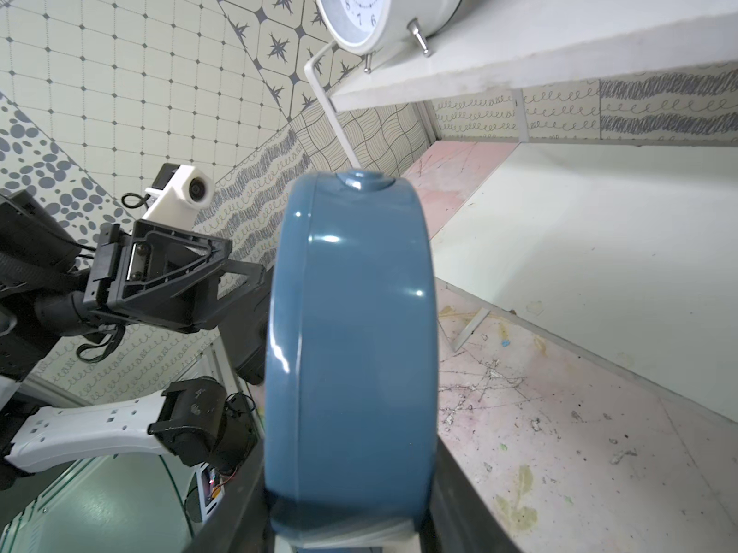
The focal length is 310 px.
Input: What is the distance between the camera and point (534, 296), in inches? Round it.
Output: about 10 inches
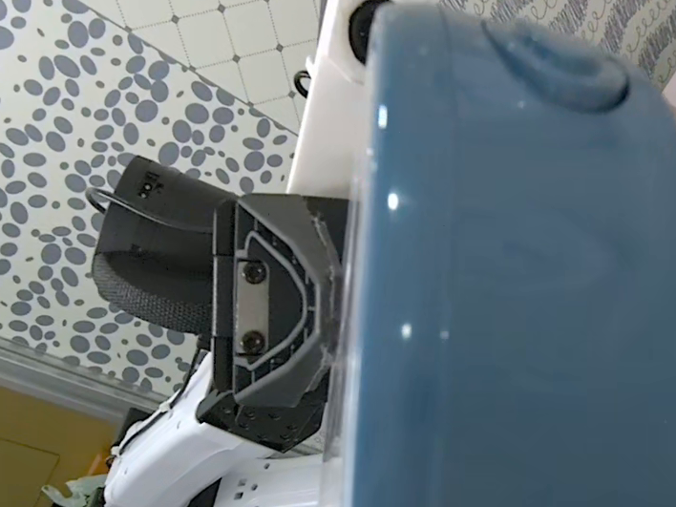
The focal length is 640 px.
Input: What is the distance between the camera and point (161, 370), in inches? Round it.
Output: about 30 inches
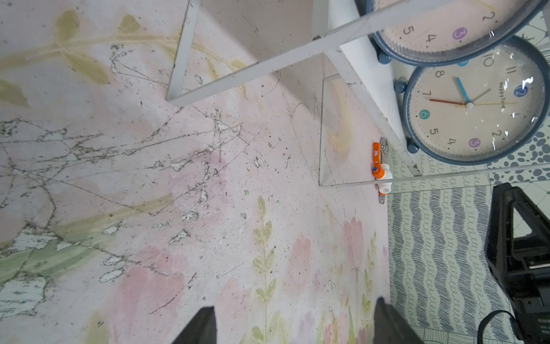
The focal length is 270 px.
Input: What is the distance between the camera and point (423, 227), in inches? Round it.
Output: about 30 inches
